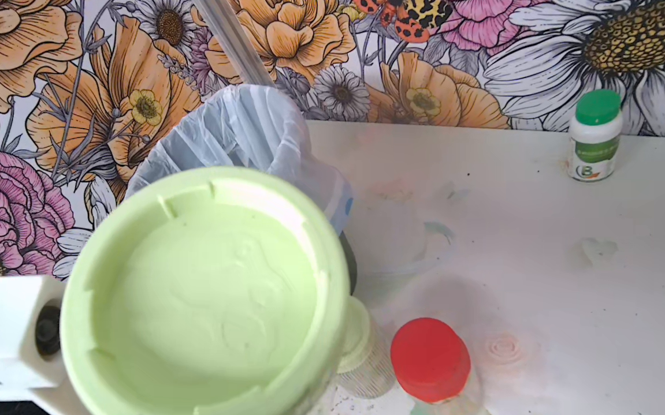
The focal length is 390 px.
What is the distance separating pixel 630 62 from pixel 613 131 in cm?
8.7

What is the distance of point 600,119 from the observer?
0.48 metres

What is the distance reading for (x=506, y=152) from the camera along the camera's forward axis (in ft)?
2.05

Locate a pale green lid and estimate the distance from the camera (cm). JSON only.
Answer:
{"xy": [363, 343], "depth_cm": 38.8}

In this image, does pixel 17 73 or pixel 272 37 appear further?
pixel 272 37

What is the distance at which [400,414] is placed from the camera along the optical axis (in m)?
0.46

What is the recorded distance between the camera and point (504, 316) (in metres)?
0.48

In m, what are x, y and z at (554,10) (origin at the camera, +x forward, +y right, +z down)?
(0.508, 0.255, -0.212)

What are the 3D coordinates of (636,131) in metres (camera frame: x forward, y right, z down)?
(0.572, 0.397, -0.090)

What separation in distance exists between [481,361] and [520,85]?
0.37m

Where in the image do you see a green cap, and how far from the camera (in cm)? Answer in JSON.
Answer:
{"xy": [599, 107], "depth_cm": 48.3}

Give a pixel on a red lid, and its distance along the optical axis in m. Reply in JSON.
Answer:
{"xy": [430, 358], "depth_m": 0.358}

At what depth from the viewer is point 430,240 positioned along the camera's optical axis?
58.4 centimetres

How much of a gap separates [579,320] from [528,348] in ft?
0.20

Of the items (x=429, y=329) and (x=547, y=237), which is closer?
(x=429, y=329)

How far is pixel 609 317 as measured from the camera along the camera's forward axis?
1.462ft

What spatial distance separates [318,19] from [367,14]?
95mm

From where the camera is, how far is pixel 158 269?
119 mm

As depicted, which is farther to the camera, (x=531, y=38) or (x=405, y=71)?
(x=405, y=71)

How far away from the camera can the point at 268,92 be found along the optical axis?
466 mm
